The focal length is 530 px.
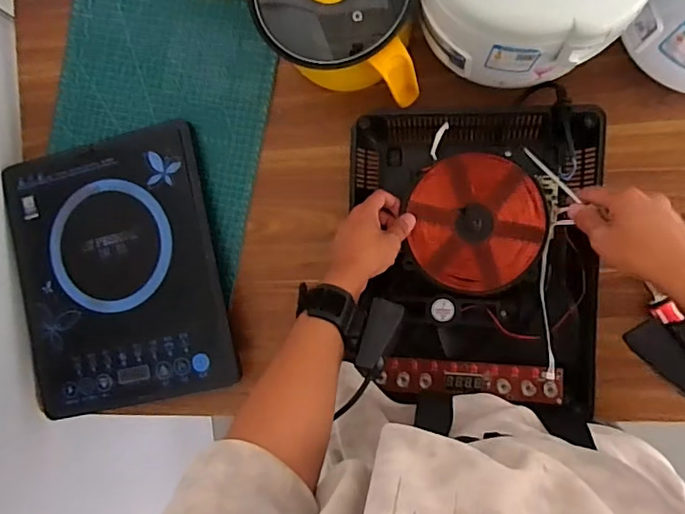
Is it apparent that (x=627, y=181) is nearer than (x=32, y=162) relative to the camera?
Yes

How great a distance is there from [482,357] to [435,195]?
191 mm

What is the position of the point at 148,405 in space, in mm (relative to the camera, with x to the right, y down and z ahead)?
(-257, 196, 710)

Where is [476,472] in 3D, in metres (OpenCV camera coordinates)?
(0.082, 0.133, 0.329)

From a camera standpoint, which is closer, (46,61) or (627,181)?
(627,181)

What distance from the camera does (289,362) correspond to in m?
0.443

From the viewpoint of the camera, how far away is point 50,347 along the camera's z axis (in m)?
0.723

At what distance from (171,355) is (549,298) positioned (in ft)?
1.532

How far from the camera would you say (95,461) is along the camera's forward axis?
873mm

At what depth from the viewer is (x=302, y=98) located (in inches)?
26.75

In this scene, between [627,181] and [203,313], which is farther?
[203,313]

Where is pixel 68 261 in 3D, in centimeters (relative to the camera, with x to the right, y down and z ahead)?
(-36.7, 0.6, 71.5)

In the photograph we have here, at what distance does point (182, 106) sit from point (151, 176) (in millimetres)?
103

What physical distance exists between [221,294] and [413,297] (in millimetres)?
244

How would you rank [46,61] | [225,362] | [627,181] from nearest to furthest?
[627,181], [225,362], [46,61]

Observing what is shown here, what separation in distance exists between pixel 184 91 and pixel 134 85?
2.82 inches

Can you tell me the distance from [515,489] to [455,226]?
334mm

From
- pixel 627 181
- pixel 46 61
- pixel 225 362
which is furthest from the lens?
pixel 46 61

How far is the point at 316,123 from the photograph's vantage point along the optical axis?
0.681 meters

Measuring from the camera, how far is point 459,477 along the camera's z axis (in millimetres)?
329

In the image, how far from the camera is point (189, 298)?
68.7 cm

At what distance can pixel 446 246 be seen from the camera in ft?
1.986

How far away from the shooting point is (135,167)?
694 millimetres
